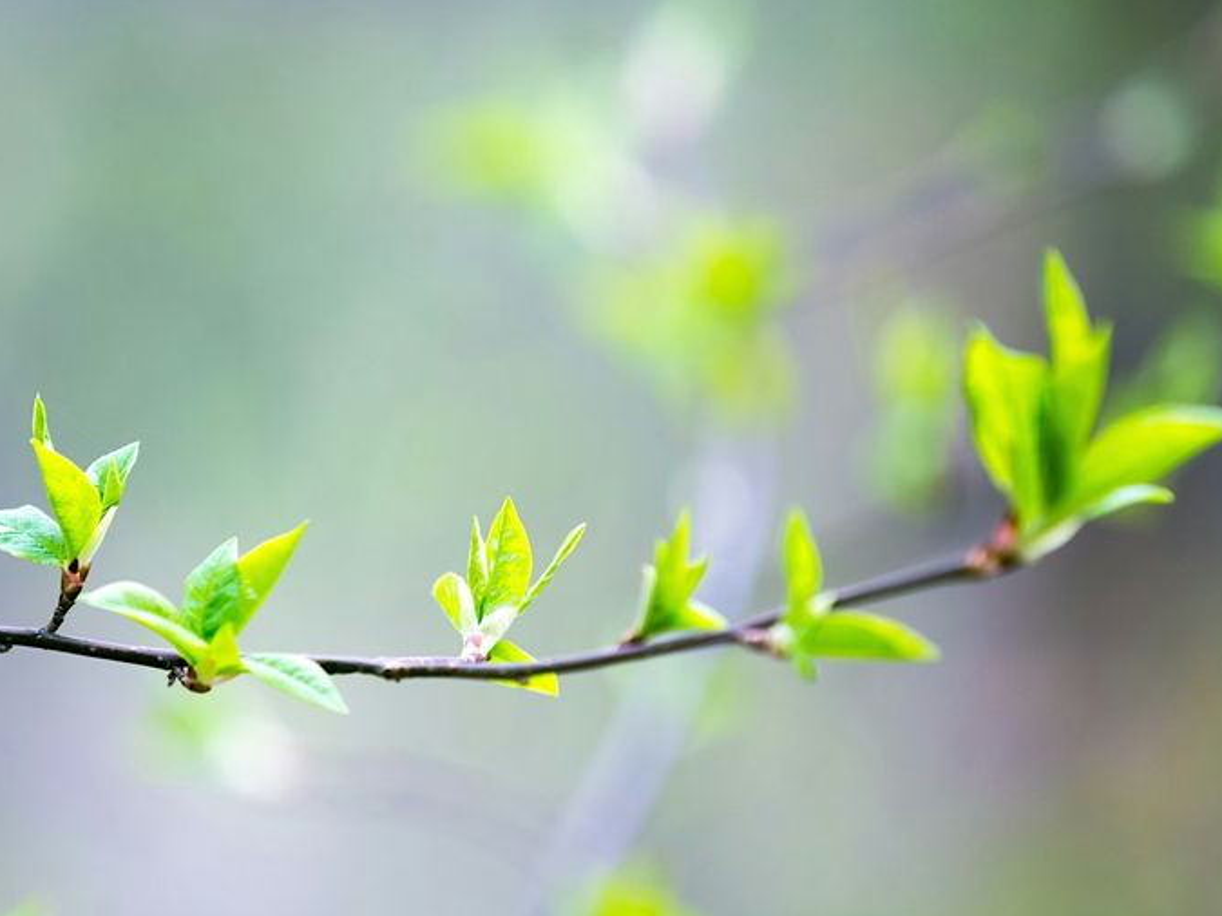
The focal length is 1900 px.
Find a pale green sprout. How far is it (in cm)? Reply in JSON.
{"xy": [1065, 431], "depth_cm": 20.8}
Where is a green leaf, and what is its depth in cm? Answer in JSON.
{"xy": [1072, 370], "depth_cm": 20.8}
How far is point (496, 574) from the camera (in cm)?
20.3
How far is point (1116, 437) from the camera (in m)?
0.211
